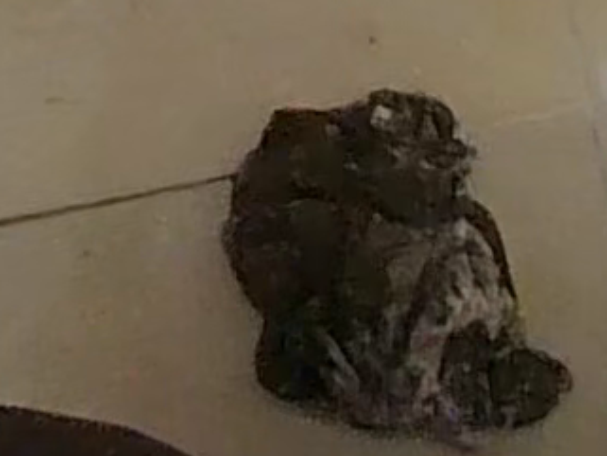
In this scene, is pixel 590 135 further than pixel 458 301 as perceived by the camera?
Yes

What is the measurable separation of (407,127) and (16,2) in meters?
0.26

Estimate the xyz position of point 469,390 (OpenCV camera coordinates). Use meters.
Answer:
(0.100, 0.098, 0.660)

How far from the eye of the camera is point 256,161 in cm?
67.6

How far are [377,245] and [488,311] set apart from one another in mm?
79

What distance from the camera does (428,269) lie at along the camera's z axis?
2.124 ft

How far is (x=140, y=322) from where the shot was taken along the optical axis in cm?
68.0

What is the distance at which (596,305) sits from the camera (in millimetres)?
718

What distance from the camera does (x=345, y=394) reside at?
25.80 inches

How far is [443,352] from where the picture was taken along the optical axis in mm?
645

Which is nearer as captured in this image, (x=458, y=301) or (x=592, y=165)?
(x=458, y=301)

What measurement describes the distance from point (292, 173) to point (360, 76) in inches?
3.42

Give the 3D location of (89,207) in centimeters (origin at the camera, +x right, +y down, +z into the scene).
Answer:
(-13.3, -1.3, 69.7)

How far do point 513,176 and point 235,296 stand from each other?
7.81 inches

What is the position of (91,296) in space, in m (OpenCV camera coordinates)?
(-0.130, 0.042, 0.683)

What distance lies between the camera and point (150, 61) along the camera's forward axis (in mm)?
704

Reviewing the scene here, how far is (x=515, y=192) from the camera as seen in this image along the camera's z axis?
718mm

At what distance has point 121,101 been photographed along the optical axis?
703mm

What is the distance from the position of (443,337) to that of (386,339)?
33mm

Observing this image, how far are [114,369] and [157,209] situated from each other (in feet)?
0.33
